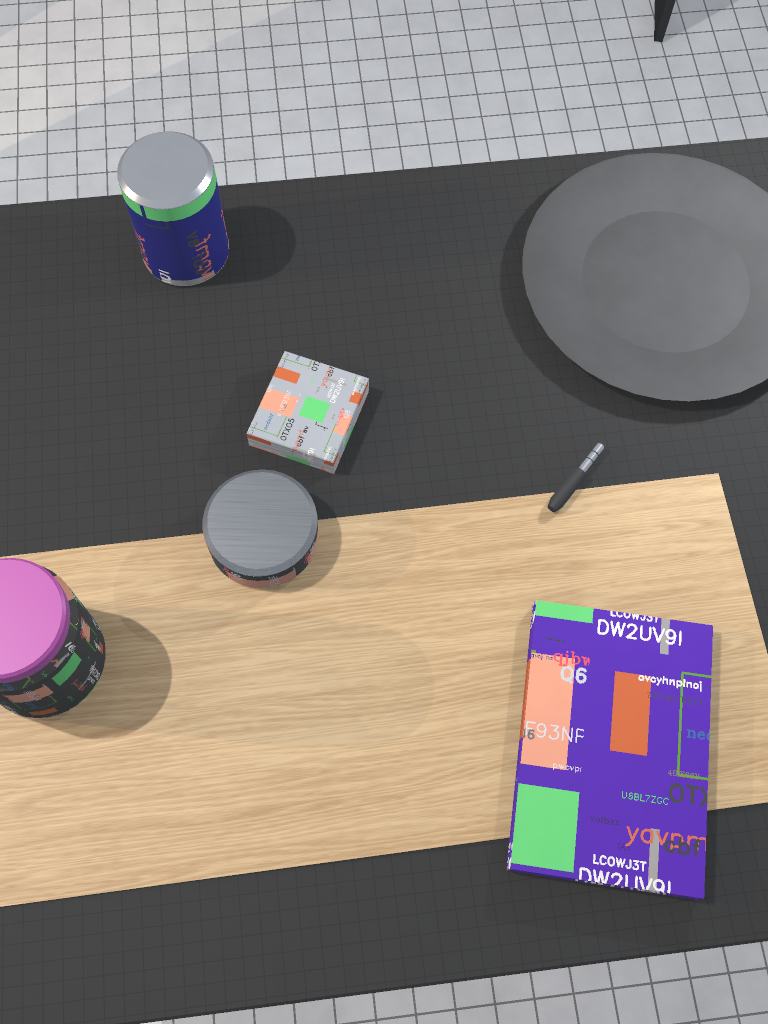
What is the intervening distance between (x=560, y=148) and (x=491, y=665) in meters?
1.182

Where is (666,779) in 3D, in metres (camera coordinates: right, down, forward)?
(0.196, 0.185, 0.763)

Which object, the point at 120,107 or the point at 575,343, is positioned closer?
the point at 575,343

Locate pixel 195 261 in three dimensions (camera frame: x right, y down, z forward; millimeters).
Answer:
(-154, -205, 899)

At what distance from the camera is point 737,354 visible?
2.953ft

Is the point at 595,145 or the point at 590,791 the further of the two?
the point at 595,145

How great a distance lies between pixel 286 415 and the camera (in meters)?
0.860

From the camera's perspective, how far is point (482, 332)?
91.7 centimetres

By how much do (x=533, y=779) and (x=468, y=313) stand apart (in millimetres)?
389

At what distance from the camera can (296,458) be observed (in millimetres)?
863

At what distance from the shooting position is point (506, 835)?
0.760 m

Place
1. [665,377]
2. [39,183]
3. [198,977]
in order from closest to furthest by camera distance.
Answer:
[198,977]
[665,377]
[39,183]

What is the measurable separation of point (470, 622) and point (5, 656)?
32.8 centimetres

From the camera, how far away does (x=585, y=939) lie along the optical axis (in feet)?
2.418

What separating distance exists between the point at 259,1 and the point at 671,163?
3.759ft

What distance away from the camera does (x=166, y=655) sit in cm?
80.6

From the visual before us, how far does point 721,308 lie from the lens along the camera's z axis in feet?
3.032
